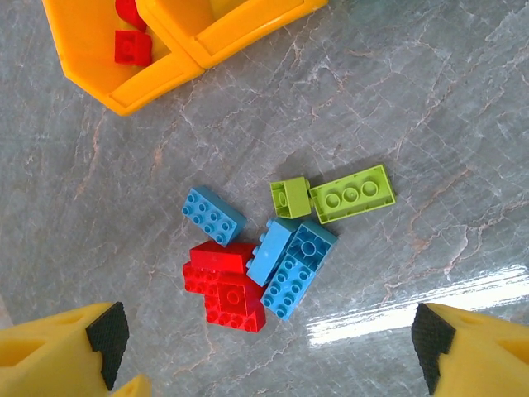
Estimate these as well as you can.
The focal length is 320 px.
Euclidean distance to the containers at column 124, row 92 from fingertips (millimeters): 302
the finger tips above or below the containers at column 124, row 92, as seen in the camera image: below
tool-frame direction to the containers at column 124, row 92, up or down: up
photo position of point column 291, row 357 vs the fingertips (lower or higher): lower
